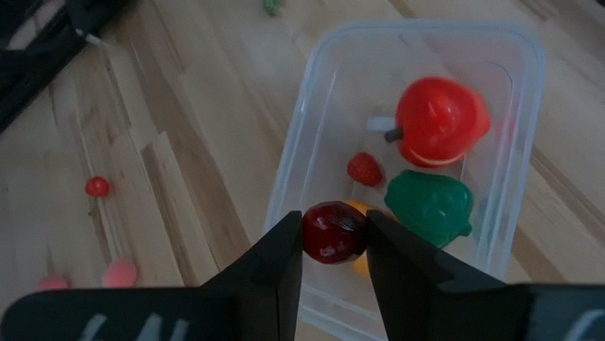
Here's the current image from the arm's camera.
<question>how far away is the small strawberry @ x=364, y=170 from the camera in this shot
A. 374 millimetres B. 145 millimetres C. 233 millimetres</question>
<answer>C. 233 millimetres</answer>
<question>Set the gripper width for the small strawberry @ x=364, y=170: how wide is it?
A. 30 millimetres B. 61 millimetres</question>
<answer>A. 30 millimetres</answer>
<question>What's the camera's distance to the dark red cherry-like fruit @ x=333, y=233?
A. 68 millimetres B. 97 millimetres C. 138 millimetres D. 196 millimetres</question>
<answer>B. 97 millimetres</answer>
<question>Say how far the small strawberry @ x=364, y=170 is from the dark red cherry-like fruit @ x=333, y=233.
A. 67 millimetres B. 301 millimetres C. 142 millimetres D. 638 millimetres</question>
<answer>C. 142 millimetres</answer>
